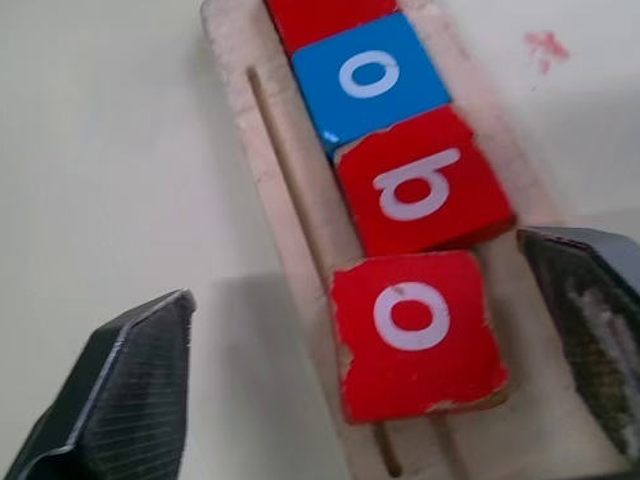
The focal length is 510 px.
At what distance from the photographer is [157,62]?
157 mm

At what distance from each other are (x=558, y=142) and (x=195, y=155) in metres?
0.096

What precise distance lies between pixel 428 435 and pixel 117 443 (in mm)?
60

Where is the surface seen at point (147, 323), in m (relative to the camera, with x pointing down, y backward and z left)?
(0.014, -0.082, 0.028)

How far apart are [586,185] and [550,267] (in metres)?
0.044

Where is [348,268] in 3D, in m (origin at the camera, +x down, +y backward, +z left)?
(0.006, -0.105, -0.006)

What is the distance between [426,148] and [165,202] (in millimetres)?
71

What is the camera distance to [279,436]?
111 mm

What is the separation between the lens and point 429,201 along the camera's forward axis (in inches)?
4.35

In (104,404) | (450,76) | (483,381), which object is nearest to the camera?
(104,404)

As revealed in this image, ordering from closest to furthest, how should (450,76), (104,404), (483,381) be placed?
(104,404) → (483,381) → (450,76)

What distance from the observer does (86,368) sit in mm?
70

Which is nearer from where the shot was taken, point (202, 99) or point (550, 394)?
point (550, 394)

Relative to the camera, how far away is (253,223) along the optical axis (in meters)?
0.135

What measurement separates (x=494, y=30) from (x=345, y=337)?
0.099m

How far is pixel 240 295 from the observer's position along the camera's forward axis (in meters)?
0.126

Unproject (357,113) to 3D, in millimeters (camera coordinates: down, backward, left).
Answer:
(-30, -121, -9)

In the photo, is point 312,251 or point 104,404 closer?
point 104,404

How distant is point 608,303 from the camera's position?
73mm

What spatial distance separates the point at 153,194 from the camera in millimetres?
139

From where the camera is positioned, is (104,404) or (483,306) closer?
(104,404)

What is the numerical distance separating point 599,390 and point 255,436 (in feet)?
0.229

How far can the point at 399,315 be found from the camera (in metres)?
0.099
